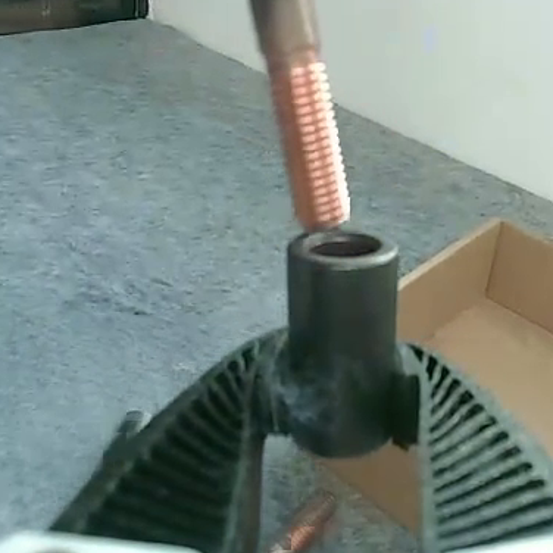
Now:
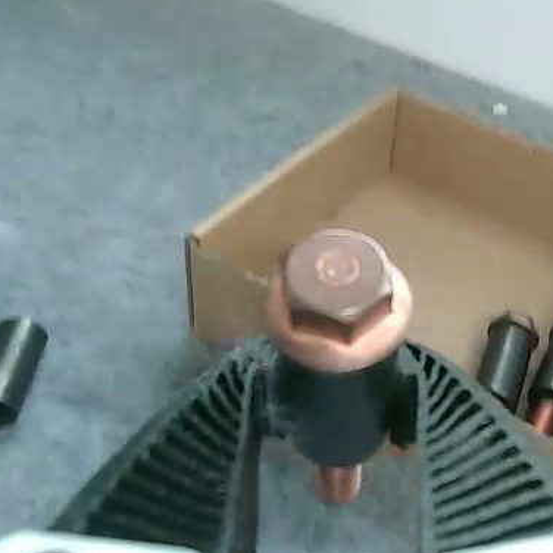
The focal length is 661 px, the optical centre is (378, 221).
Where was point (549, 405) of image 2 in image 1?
out of view
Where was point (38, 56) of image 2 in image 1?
[170, 162]
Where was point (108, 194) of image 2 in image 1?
[224, 296]
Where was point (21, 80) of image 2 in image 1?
[154, 183]
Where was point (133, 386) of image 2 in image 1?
hidden
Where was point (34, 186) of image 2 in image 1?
[160, 283]
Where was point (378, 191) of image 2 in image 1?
[475, 315]
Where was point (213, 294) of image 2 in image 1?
hidden
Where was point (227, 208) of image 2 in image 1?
hidden
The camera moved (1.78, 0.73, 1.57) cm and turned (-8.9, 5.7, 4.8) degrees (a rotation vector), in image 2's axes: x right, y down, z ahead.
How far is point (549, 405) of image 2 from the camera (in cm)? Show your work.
Same point in image 1: out of view, so can't triangulate
Estimated depth ≈ 24.6 cm
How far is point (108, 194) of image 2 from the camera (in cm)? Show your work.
Same point in image 1: (224, 296)
Lens distortion: small
Corrected for the turn = (224, 296) rotated by (8.9, -5.7, -4.8) degrees = (157, 209)
Disparity in x = 157 - 108 = 49 px
Pixels from centre = 157 - 378 = -221 px
Depth = (focal length · move right - pixels from centre · move ahead) / disparity = (661 · 1.78 - (-221) · 1.57) / 49 = (1176.58 - (-346.97)) / 49 = 1523.55 / 49 = 31.1 cm
